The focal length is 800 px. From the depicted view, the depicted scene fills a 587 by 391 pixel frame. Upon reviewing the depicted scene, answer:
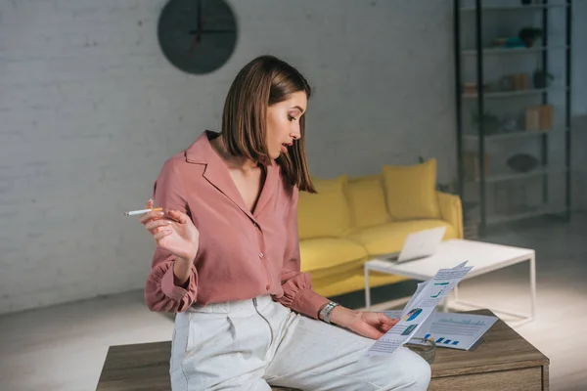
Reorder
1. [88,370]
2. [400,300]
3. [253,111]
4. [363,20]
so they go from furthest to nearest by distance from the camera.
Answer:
1. [363,20]
2. [400,300]
3. [88,370]
4. [253,111]

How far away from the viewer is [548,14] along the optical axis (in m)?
7.10

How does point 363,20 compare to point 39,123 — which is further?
point 363,20

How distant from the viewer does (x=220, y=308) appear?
1916 millimetres

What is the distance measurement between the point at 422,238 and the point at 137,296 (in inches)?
83.3

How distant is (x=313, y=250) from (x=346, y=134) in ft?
6.42

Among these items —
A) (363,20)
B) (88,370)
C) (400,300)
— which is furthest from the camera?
(363,20)

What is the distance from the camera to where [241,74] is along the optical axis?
189cm

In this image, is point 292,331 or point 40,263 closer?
point 292,331

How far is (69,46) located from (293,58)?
1.61 meters

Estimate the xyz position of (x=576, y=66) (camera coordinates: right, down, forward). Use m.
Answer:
(2.57, -1.17, 7.28)

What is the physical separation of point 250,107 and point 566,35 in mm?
5788

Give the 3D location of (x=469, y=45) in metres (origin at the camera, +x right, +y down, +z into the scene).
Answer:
(1.49, -1.27, 6.81)

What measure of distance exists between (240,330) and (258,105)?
1.74 feet

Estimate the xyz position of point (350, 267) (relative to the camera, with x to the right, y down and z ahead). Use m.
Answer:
(0.32, 0.41, 4.55)

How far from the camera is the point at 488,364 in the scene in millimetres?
2158

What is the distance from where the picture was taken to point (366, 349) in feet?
6.34

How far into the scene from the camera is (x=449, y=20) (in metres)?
6.59

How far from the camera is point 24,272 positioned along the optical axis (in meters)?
5.17

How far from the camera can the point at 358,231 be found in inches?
197

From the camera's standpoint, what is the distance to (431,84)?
6.59 m

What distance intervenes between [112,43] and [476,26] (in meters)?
2.89

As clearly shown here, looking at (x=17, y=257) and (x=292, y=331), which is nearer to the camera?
(x=292, y=331)
